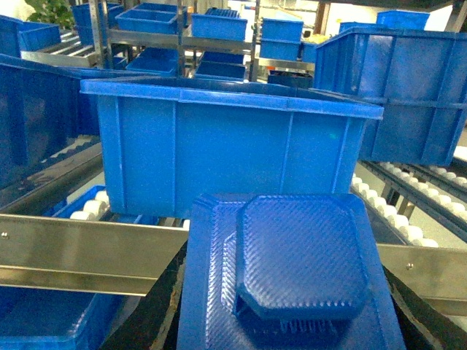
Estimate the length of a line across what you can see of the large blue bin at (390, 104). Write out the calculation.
Physical size ~ 32.4 cm
Edge pixels: (388, 160), (393, 30)
Size in pixels = sqrt((393 - 388)**2 + (160 - 30)**2) = 130 px
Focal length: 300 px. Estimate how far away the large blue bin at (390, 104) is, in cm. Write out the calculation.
Distance = focal length * physical size / size in pixels = 300 * 32.4 / 130 = 74.8 cm
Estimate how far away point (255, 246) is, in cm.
6.3
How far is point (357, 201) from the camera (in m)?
0.073
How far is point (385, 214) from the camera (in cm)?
49.7
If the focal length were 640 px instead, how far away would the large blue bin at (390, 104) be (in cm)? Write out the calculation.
Distance = focal length * physical size / size in pixels = 640 * 32.4 / 130 = 159.5 cm
